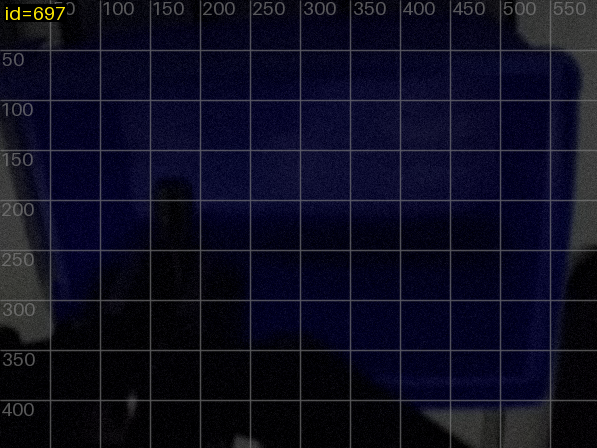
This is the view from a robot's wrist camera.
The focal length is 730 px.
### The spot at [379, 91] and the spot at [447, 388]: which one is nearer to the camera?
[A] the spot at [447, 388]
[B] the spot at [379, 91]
A

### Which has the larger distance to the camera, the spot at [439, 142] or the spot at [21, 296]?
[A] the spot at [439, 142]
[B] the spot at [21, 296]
B

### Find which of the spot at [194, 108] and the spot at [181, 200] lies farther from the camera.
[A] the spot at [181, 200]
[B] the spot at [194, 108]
B

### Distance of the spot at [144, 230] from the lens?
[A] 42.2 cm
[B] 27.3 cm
B

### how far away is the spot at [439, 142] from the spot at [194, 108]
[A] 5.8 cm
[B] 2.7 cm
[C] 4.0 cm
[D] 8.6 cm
D

